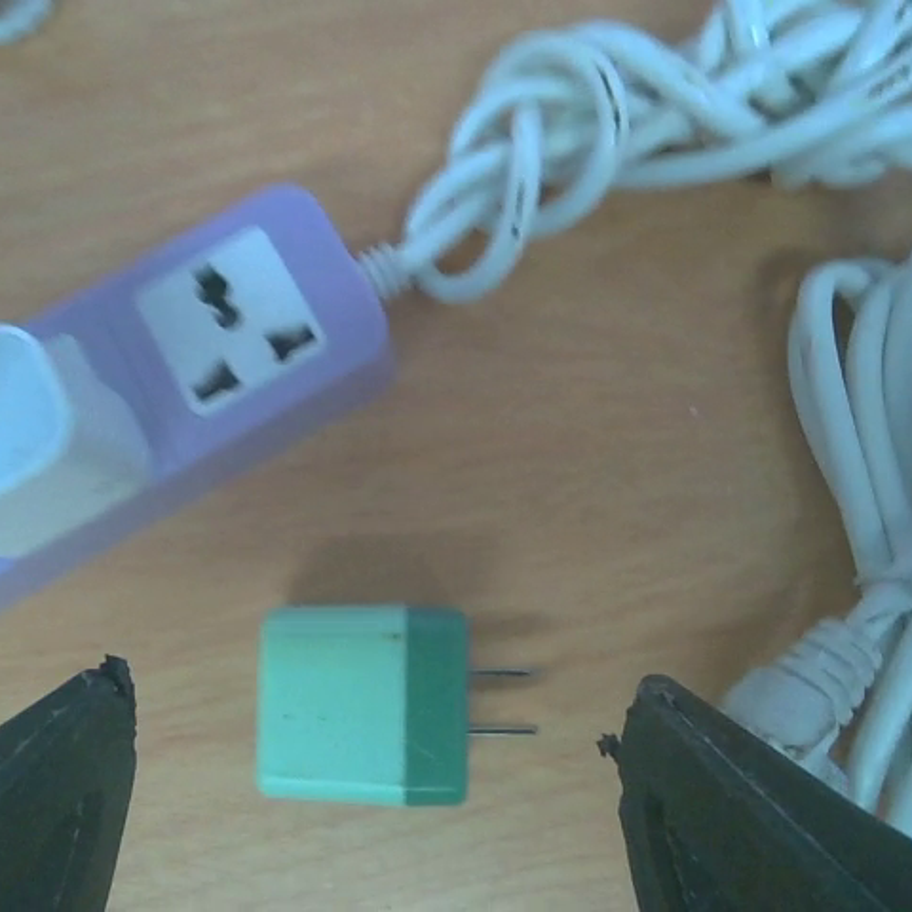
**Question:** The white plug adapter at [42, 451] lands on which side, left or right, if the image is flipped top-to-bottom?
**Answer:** Left.

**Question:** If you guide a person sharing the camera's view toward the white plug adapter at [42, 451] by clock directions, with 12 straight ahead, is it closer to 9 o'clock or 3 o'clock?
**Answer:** 9 o'clock.

